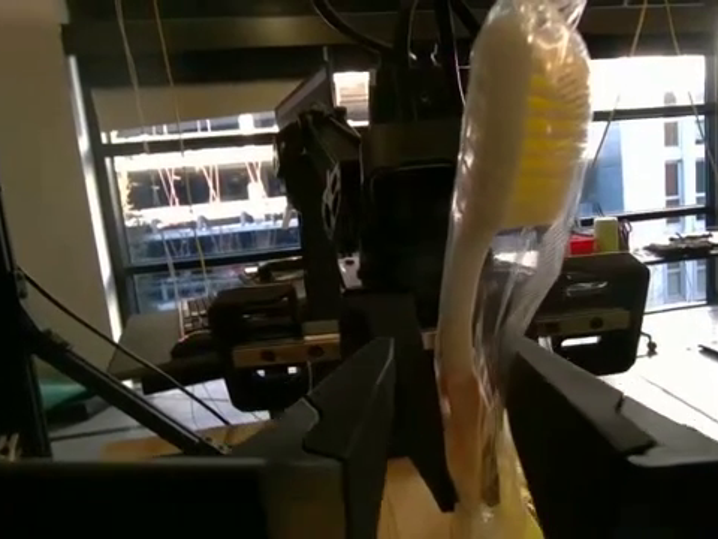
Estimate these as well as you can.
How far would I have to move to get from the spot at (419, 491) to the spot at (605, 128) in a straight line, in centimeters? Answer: about 388 centimeters
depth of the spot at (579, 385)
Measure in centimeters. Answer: about 7 centimeters
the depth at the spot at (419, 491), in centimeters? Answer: about 56 centimeters
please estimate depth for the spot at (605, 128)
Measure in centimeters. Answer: about 365 centimeters
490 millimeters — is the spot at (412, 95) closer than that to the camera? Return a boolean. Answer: true
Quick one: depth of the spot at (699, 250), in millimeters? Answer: about 2302 millimeters
